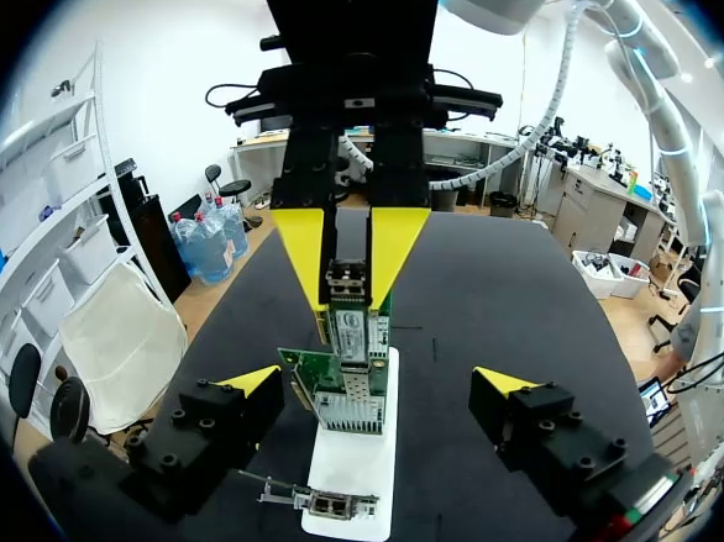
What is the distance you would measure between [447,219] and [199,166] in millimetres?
2366

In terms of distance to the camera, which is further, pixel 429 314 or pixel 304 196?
pixel 429 314

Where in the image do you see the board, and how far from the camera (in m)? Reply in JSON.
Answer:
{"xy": [340, 400], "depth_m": 0.172}

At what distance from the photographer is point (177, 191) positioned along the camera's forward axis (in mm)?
1760

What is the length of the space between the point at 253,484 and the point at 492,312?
1.256 feet

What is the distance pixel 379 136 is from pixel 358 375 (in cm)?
13.1

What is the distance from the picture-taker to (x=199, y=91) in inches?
63.89

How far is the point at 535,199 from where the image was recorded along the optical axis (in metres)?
1.97

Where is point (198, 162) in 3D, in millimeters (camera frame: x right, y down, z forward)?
(-1537, -1014, 1923)

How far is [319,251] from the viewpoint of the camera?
0.358ft

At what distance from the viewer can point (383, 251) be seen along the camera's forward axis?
10.7 cm

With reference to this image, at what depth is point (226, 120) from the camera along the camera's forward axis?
2119 mm

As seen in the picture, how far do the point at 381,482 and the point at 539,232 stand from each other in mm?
629

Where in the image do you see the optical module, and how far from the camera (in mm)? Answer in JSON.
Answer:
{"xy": [347, 277], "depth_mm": 108}

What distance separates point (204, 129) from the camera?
1864 mm

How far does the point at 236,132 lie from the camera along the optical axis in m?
2.33

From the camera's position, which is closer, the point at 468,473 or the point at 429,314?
the point at 468,473

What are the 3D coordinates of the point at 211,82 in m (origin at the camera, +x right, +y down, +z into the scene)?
(-1.492, -1.841, 1.712)

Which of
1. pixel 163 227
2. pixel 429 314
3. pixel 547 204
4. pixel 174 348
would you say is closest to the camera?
pixel 429 314
